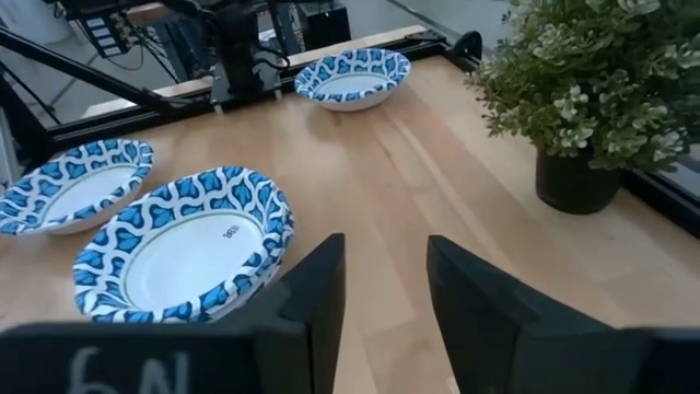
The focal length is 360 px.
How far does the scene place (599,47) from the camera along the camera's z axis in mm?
214

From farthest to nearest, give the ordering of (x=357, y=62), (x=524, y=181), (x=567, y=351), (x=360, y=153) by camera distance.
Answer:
1. (x=357, y=62)
2. (x=360, y=153)
3. (x=524, y=181)
4. (x=567, y=351)

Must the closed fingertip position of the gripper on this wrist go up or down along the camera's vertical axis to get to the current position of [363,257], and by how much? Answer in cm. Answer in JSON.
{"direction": "down", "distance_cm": 3.9}

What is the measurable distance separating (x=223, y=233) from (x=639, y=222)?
38.9cm

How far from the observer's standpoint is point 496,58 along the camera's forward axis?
27.6 centimetres

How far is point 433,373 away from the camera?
24.3 centimetres

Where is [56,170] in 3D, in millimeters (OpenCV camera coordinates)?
(-401, -35, 486)

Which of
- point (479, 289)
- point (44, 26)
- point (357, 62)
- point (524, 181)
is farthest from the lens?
point (44, 26)

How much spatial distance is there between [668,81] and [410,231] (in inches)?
8.43

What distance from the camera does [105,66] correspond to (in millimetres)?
1803

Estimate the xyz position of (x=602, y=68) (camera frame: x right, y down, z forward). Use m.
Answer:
(0.163, -0.081, 0.226)

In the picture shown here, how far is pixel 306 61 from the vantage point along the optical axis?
0.688 meters

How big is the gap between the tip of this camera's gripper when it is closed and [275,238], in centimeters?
19.2

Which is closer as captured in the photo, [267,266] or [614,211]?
[267,266]

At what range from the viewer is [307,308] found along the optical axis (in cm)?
6.5

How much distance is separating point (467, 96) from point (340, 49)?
0.309 metres

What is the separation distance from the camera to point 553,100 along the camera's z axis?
9.30 inches

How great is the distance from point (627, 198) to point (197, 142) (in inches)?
21.75

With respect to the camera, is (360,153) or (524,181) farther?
(360,153)

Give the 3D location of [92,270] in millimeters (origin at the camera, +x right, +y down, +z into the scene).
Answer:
(-215, 63, 297)

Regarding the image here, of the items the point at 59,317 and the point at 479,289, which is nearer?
the point at 479,289

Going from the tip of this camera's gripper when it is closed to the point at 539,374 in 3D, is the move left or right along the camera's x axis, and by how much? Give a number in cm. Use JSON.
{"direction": "right", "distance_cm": 1.9}

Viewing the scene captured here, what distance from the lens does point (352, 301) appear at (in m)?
0.296

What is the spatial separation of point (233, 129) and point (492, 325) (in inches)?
22.16

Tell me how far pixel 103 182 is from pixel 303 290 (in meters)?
0.537

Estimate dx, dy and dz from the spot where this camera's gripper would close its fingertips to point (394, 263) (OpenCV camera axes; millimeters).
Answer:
(31, 42, 211)

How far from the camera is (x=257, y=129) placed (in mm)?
560
